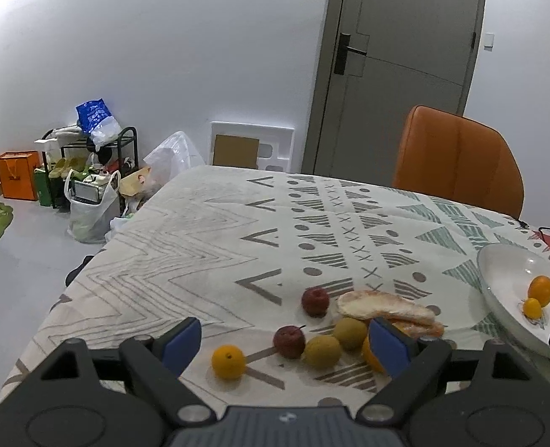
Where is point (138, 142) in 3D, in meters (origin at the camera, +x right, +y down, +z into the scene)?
(-0.819, -0.500, 1.718)

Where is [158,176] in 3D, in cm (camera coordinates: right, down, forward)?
(-62.3, -25.6, 158.0)

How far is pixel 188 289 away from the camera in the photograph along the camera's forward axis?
27.0 cm

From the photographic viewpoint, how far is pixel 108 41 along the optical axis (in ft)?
4.603

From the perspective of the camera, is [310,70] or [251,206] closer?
[251,206]

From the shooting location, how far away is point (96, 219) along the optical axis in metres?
1.439

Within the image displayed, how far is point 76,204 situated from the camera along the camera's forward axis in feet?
4.674

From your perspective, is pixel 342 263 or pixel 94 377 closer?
pixel 94 377

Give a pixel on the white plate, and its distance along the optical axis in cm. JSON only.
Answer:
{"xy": [500, 270], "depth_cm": 32.7}

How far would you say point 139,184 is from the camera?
1611 millimetres

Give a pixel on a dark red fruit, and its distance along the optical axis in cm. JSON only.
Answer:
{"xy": [288, 341], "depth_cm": 21.7}

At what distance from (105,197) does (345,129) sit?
1.319m

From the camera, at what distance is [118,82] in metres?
1.536

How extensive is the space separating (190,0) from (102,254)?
161.6 cm

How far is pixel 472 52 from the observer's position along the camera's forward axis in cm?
133.1

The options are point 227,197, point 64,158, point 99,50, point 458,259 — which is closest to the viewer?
point 458,259

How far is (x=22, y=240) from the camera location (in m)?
1.404

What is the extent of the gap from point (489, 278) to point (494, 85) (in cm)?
148.0

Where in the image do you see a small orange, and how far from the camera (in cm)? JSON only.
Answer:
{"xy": [229, 362], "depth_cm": 19.3}

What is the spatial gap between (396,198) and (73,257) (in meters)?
1.523

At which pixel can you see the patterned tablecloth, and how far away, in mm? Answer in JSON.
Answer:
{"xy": [189, 240], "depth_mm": 338}
